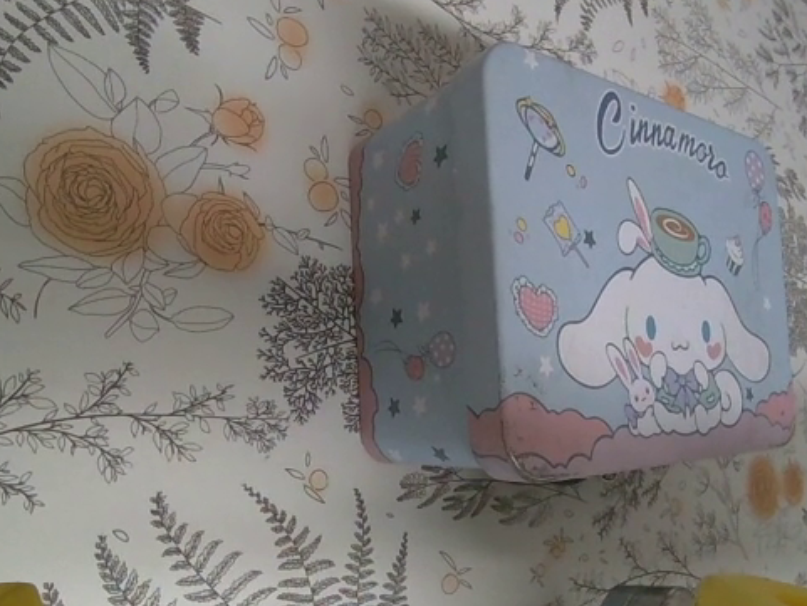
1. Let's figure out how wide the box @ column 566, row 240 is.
Maybe 12.7 centimetres.
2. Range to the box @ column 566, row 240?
19.7 centimetres.
